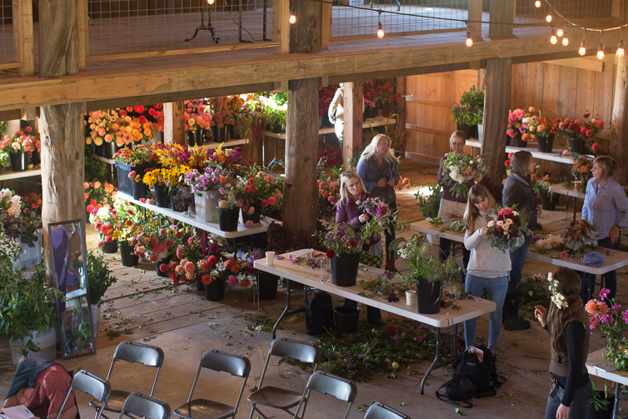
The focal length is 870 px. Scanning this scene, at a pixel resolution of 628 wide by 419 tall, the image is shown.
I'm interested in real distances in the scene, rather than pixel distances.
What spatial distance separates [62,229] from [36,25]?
377 cm

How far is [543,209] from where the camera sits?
43.6 ft

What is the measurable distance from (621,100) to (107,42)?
7443 millimetres

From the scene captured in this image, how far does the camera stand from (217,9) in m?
12.8

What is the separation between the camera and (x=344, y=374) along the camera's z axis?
25.0 ft

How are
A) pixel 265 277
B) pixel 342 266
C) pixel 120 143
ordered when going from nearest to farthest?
1. pixel 342 266
2. pixel 265 277
3. pixel 120 143

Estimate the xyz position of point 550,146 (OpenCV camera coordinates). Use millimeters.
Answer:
(3429, -919, 12672)

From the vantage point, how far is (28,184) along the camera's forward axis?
11847 millimetres

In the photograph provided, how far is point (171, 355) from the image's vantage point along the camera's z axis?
807cm

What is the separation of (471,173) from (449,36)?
2.43 m

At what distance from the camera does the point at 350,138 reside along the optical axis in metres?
12.7

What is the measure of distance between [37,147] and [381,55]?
4471mm

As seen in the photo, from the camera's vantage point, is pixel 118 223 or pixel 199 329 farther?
pixel 118 223

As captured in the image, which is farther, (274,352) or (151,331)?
(151,331)

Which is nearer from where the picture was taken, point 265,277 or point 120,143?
point 265,277

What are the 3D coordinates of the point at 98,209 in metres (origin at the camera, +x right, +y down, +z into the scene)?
(-2.76, 0.00, 11.22)

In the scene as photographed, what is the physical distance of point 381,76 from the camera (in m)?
10.1

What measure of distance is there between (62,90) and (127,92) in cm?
60

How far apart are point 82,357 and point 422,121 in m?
9.56

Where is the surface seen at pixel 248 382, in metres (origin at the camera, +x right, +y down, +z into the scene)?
(-0.56, 1.49, 7.57)

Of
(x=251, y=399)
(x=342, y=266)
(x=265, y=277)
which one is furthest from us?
(x=265, y=277)

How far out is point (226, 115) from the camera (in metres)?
11.8

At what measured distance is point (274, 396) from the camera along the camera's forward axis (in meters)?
6.49
